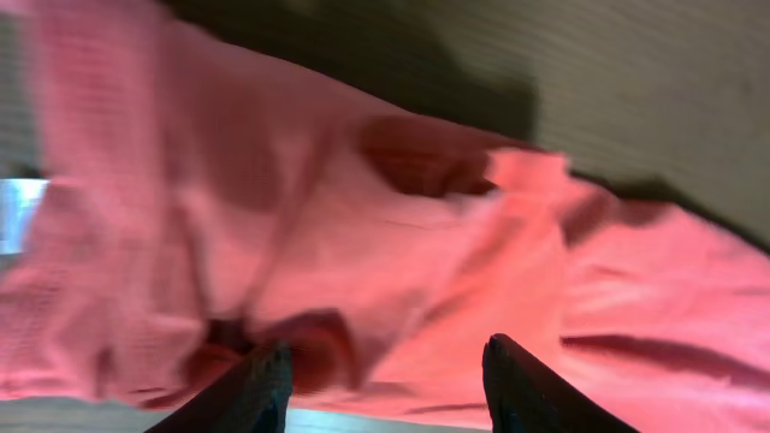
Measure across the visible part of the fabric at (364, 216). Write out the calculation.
Physical span ≈ 32.8 cm
Endpoints: (44, 198), (736, 238)
Apparent span = √((736 - 44)² + (238 - 198)²) = 693 px
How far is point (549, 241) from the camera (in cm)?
16.2
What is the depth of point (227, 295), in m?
0.14
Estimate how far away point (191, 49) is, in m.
0.11
